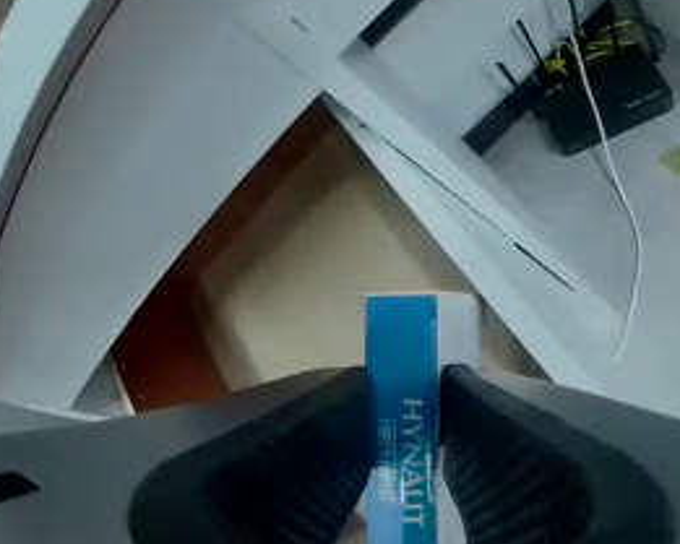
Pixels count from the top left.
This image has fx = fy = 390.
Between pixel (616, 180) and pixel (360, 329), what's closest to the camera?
pixel (360, 329)
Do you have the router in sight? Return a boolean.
true
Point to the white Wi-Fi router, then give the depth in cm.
no white Wi-Fi router visible
